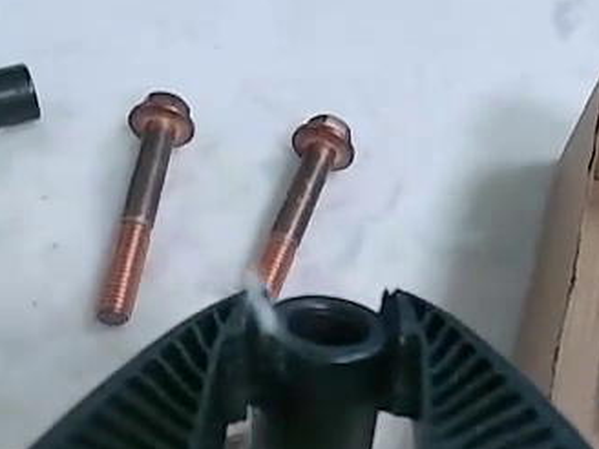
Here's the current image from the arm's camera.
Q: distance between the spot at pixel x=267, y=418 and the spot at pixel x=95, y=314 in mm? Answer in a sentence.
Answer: I'd say 126 mm.
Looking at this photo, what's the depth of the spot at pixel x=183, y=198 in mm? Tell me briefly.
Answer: Approximately 269 mm.
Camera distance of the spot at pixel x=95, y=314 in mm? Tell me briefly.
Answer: 240 mm or so.
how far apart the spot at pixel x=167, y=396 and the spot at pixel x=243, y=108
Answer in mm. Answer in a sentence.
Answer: My estimate is 198 mm.
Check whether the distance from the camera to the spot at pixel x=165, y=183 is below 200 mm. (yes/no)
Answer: No.
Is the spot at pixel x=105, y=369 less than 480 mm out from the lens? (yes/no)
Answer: Yes.
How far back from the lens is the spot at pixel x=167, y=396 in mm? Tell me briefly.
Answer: Somewhere near 108 mm.
